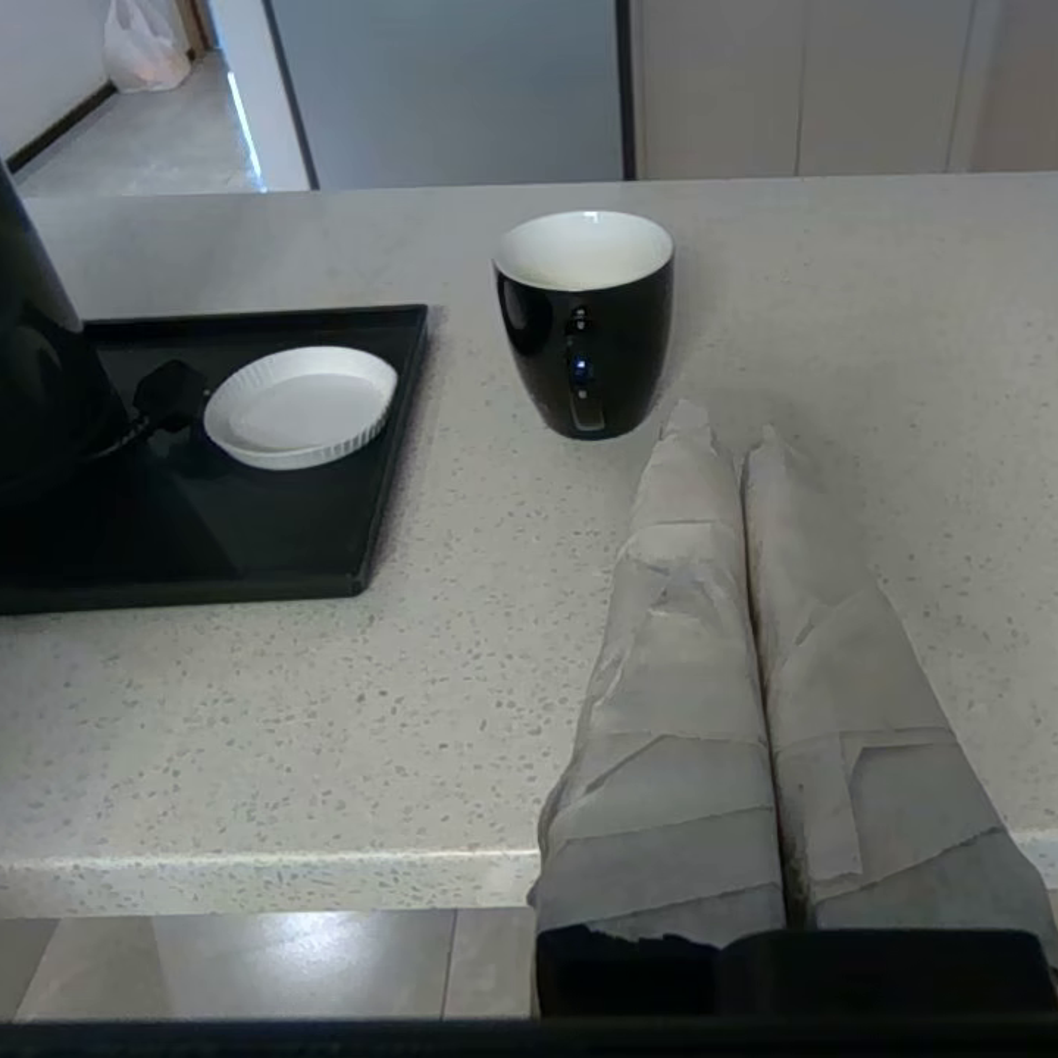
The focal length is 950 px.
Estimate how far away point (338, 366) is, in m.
0.542
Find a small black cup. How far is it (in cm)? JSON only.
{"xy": [582, 262], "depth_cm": 50.2}
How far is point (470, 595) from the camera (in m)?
0.417
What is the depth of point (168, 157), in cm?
315.4
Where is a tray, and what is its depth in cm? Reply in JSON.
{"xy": [171, 526], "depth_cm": 45.0}
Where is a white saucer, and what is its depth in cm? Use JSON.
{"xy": [294, 413], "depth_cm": 51.6}
